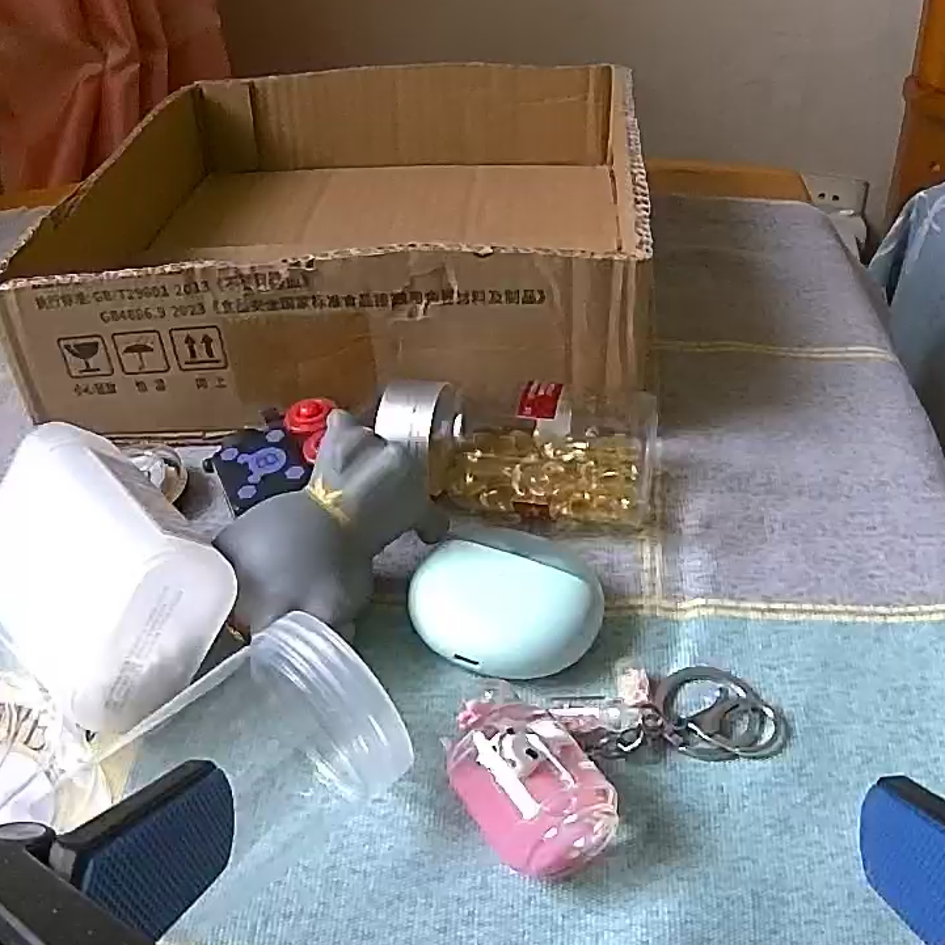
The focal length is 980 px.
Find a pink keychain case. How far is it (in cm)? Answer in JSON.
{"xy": [539, 805], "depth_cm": 23.5}
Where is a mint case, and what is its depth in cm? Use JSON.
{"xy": [506, 602], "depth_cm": 28.6}
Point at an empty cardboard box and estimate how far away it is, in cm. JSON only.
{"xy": [336, 307], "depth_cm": 32.8}
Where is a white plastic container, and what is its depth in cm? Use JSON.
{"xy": [100, 582], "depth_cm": 24.8}
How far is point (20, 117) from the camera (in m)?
0.746
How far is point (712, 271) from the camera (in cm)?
46.7
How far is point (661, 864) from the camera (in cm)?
24.7
